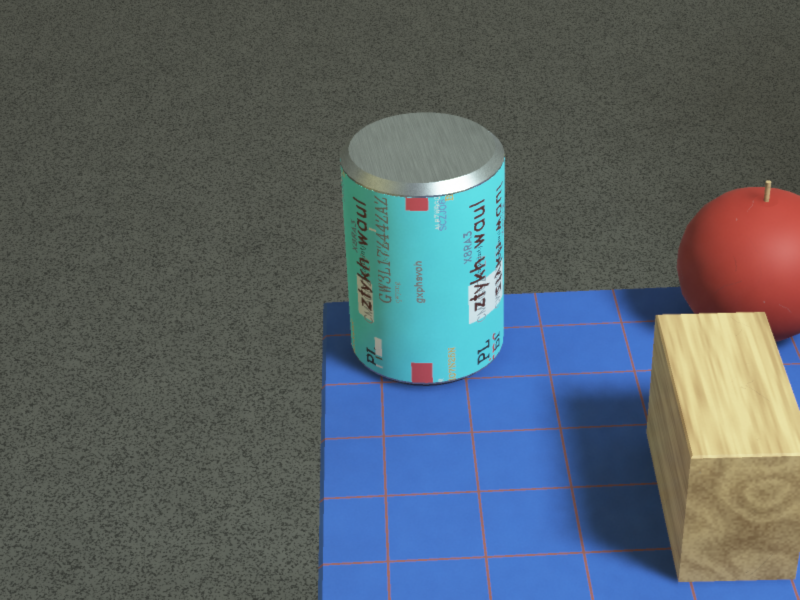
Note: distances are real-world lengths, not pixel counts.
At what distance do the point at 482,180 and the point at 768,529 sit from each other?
191mm

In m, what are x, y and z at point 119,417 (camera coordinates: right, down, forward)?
(-0.400, 0.167, 2.142)

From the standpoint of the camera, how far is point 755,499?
0.572 meters

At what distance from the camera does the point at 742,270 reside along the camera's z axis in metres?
0.686

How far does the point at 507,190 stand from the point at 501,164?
6.484ft

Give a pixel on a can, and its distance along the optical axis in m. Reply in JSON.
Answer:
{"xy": [424, 246], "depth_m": 0.660}

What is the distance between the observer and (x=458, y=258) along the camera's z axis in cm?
66.7

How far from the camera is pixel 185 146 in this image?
2805 millimetres

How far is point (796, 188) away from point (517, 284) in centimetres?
57.2

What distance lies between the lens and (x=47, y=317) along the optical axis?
235.5cm

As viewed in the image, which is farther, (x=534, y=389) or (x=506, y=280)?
(x=506, y=280)

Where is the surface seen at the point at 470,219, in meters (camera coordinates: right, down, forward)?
(0.031, -0.035, 0.660)

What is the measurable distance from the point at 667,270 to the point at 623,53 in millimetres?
808

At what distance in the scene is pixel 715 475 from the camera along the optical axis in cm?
56.6

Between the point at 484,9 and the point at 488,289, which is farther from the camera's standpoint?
the point at 484,9

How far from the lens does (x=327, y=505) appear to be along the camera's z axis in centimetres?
64.2

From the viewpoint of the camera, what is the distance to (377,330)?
0.695 meters

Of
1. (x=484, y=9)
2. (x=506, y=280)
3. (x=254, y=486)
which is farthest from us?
(x=484, y=9)
